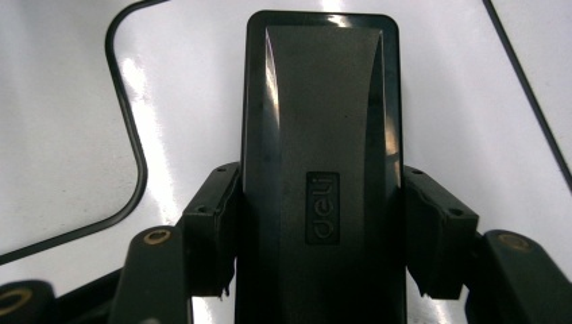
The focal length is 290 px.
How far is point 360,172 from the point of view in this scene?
78 millimetres

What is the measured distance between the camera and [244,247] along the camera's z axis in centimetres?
7.6

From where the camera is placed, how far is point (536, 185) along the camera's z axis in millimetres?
120

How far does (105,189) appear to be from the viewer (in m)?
0.115

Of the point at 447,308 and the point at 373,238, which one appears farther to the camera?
the point at 447,308

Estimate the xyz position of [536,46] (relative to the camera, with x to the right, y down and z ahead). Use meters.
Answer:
(0.114, -0.052, 0.132)

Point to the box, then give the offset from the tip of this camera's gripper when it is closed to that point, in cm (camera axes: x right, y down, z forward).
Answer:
[323, 135], offset (0.1, -1.4, -3.3)

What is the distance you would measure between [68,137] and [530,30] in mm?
207

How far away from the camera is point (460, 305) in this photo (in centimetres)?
10.0

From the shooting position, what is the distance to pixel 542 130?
0.124 meters

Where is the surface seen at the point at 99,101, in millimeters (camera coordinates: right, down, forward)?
(-77, -25, 120)

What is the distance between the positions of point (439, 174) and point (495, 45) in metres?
0.064

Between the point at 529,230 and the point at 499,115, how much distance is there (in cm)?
4.8

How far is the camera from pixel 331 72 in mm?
81

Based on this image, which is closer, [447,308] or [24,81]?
[447,308]

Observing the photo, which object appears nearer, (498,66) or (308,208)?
(308,208)

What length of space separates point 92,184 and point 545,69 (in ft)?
0.658

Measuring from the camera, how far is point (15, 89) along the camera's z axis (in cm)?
12.0
